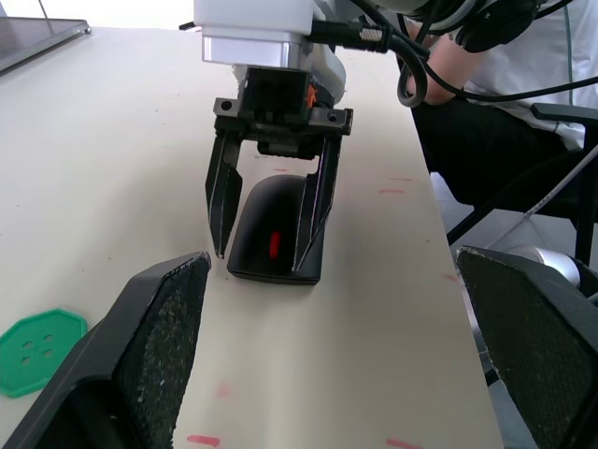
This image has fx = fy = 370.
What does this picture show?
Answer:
A robot gripper is poised over a dark, rounded object on a pale table, with another gripper's jaws in the foreground and a seated person at the side.
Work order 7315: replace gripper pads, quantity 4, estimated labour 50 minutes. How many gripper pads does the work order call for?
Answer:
4 gripper pads
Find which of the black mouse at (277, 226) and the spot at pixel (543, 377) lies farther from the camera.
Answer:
the black mouse at (277, 226)
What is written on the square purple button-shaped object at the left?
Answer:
The button-shaped object is green and rounded rather than square and purple, and no writing is visible on it.
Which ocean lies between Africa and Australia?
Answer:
The Indian Ocean
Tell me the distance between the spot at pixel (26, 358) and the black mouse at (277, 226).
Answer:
around 15.6 centimeters
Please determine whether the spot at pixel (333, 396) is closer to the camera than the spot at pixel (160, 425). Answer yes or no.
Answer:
no
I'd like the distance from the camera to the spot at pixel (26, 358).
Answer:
around 18.5 centimeters
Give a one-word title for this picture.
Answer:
Robotics
